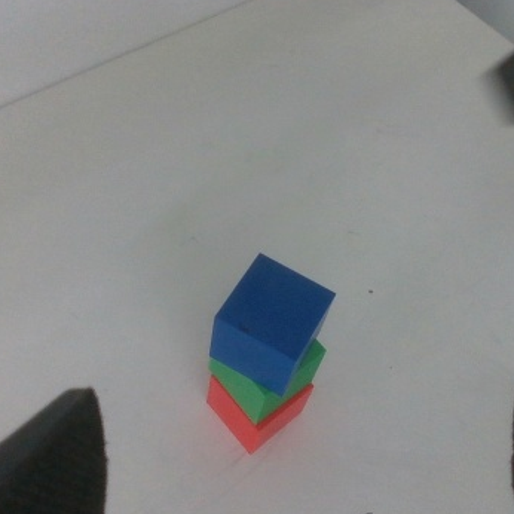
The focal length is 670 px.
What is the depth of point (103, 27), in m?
0.63
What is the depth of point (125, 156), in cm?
63.8
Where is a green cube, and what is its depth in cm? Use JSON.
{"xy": [256, 398], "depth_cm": 40.1}
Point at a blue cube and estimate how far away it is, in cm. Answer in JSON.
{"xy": [272, 312], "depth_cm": 36.9}
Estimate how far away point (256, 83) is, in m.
0.72
